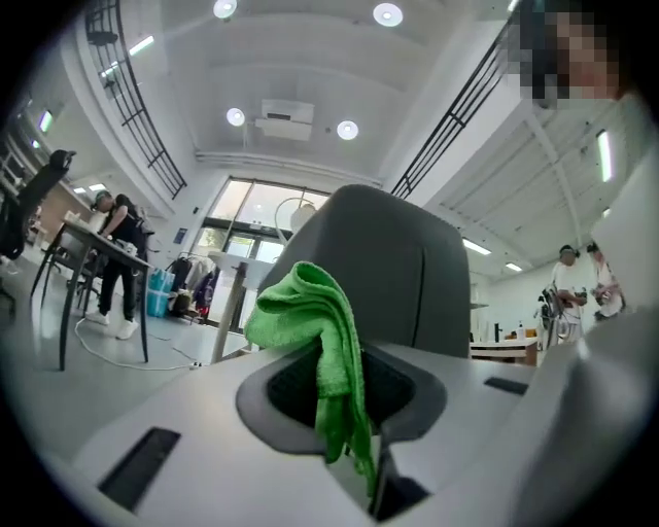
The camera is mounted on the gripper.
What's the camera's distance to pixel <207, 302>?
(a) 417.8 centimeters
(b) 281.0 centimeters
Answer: b
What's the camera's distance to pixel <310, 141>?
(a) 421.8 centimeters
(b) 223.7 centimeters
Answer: a
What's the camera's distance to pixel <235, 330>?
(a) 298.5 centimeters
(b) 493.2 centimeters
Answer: a
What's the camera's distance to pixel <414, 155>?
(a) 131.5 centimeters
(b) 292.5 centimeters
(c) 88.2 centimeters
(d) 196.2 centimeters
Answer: b
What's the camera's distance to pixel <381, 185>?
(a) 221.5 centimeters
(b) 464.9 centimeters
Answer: b
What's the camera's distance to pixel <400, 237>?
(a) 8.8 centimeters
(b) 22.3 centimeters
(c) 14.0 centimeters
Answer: b
